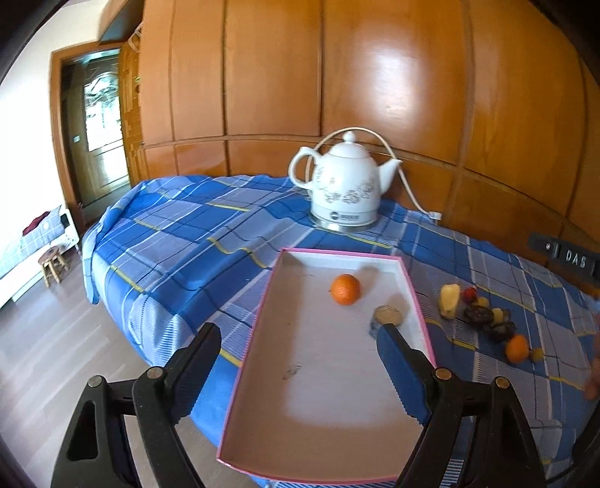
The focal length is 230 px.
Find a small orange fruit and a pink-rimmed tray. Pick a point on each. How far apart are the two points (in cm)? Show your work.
Small orange fruit: at (344, 290), depth ≈ 27.4 cm
Pink-rimmed tray: at (315, 412), depth ≈ 18.0 cm
Offset across the image ≈ 11.2 cm
Depth offset = 27.4 - 18.0 = 9.4 cm
Distance = sqrt(offset across the image^2 + depth offset^2) = sqrt(11.2^2 + 9.4^2) = 14.6 cm
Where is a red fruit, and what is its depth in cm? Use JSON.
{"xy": [469, 295], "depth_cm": 28.6}
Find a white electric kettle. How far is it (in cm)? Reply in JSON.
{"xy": [347, 185], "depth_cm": 40.8}
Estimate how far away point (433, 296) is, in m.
0.301
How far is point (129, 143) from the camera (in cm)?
172.0
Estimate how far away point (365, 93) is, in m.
0.450
